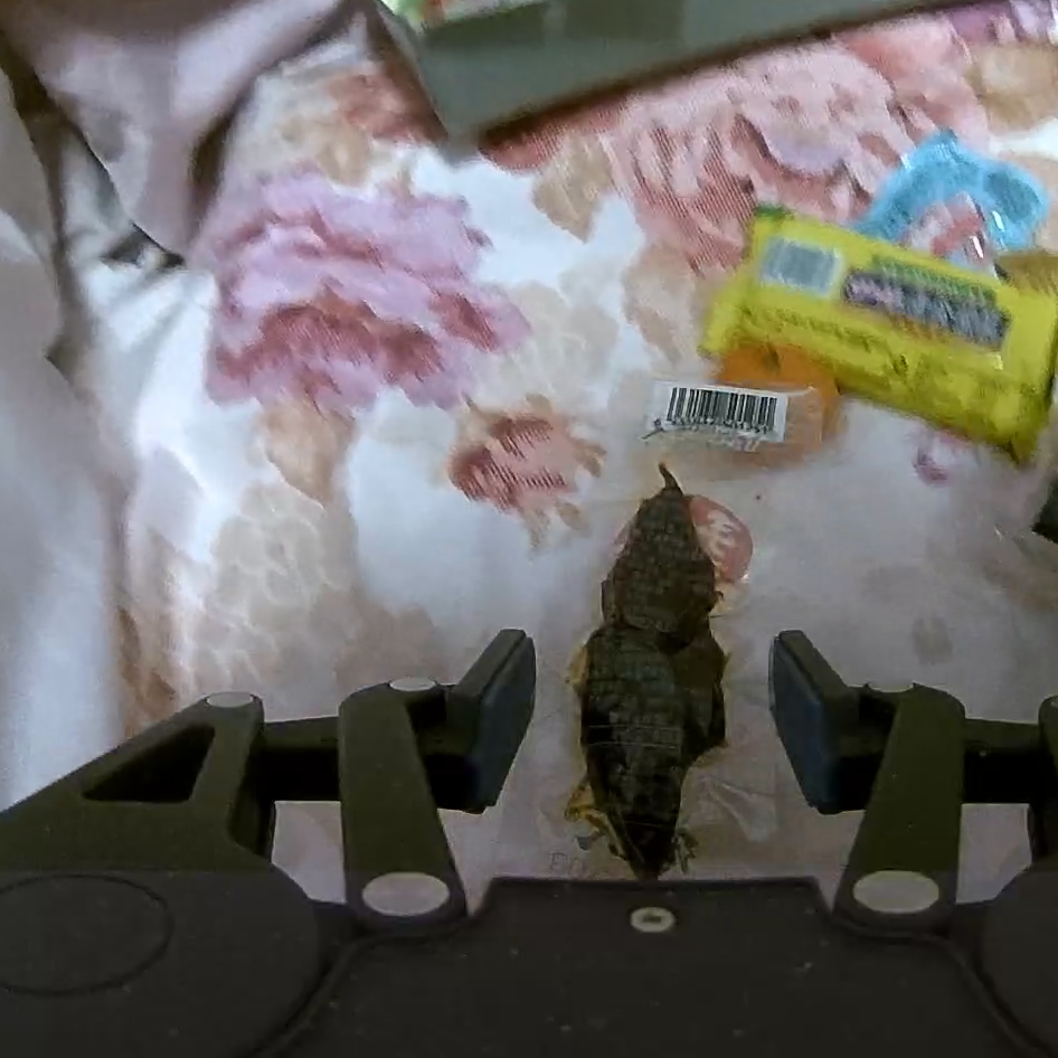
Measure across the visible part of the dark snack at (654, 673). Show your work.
Actual size ≈ 2.4 cm
Edges: (586, 673), (721, 673)
Size in pixels = 721 − 586 = 135 px
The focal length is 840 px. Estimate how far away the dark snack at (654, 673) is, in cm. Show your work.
Depth = focal length × actual size ÷ size in pixels = 840 × 2.4 ÷ 135 = 14.9 cm
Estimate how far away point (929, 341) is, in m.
0.239
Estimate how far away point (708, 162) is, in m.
0.273
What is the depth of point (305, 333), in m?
0.244
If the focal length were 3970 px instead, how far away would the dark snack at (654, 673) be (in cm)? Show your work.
Depth = focal length × actual size ÷ size in pixels = 3970 × 2.4 ÷ 135 = 70.6 cm
